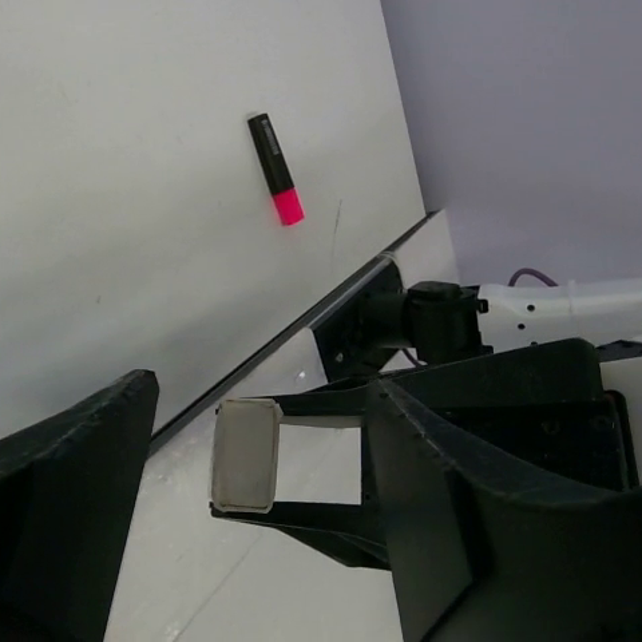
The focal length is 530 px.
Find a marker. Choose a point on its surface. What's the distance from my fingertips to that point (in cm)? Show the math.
Where the fingertips would meet: at (258, 384), depth ≈ 14.9 cm
Marker: at (274, 167), depth ≈ 49.3 cm
Forward = object depth - fingertip depth = 49.3 - 14.9 = 34.4 cm
Right of the fingertips ≈ 0.2 cm
Down from the fingertips ≈ -16.5 cm
Total distance = √(forward² + right² + down²) = √(34.4² + 0.2² + (-16.5)²) = 38.2 cm
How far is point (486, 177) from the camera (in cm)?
74.7
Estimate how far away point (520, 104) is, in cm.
67.9
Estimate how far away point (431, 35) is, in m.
0.701
